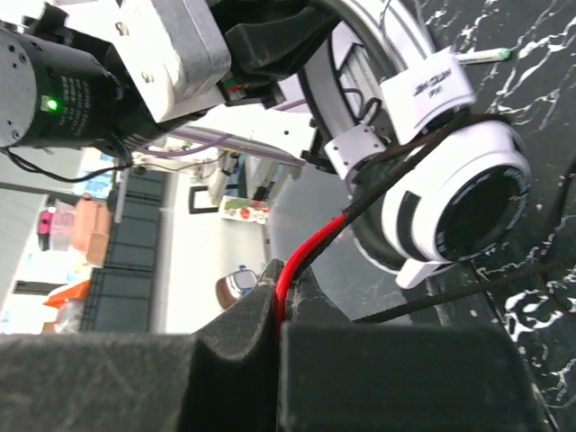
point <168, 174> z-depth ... 295 cm
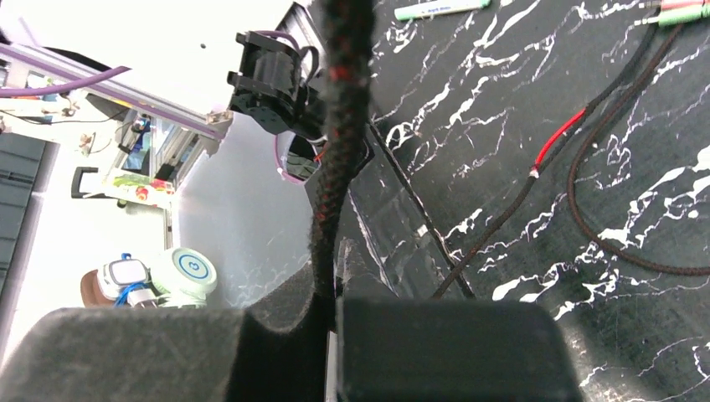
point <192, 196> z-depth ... 79 cm
